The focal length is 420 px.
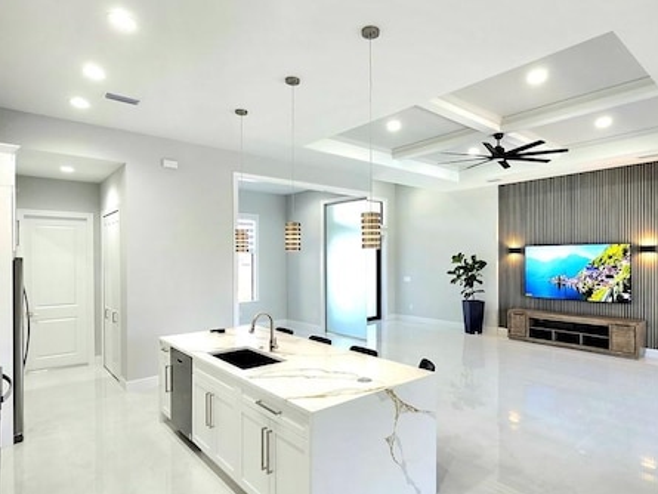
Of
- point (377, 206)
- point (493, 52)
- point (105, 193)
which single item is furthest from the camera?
point (377, 206)

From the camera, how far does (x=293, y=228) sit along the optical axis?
4344mm

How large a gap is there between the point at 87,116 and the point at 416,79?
3348 millimetres

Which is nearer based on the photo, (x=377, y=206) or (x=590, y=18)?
(x=590, y=18)

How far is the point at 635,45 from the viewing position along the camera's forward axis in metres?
2.81

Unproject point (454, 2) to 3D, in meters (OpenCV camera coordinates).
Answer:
(0.71, -1.38, 2.34)

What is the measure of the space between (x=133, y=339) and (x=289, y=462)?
336 cm

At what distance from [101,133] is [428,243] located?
679 cm

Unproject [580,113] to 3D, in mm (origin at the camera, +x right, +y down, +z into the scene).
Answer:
(2724, -1452, 4499)

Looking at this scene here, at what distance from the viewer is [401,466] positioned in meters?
2.48

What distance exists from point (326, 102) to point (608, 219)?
17.9 ft

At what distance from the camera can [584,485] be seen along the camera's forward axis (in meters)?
2.86

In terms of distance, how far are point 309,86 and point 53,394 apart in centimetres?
441

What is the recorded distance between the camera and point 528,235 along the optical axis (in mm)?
7733

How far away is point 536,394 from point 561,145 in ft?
12.2

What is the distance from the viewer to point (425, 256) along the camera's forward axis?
9430 mm

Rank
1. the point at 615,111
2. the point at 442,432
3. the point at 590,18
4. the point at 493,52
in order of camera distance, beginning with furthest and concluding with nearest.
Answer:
the point at 615,111 > the point at 442,432 > the point at 493,52 > the point at 590,18

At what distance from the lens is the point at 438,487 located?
112 inches

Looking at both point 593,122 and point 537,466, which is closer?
point 537,466

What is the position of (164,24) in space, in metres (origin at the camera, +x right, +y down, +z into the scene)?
(-1.03, -1.40, 2.62)

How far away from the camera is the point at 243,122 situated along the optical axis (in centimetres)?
454

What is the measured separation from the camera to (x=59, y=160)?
4738 mm

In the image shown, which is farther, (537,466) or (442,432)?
(442,432)
